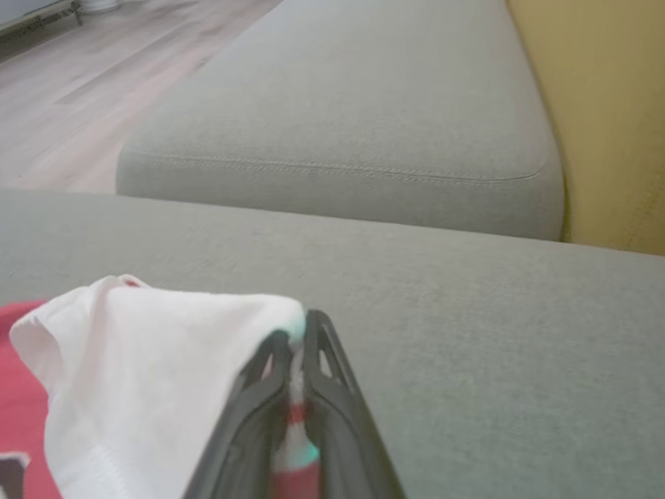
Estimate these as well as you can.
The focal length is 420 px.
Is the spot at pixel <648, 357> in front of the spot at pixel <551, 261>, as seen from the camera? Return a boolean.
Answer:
true
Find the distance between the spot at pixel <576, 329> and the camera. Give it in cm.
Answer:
24.0 centimetres
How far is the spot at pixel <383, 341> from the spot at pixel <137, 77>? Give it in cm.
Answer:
196.9 centimetres
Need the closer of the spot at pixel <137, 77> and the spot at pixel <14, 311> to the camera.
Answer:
the spot at pixel <14, 311>
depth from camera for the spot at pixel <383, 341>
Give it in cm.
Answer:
23.0 centimetres
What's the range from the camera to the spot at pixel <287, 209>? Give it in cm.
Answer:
49.6 centimetres
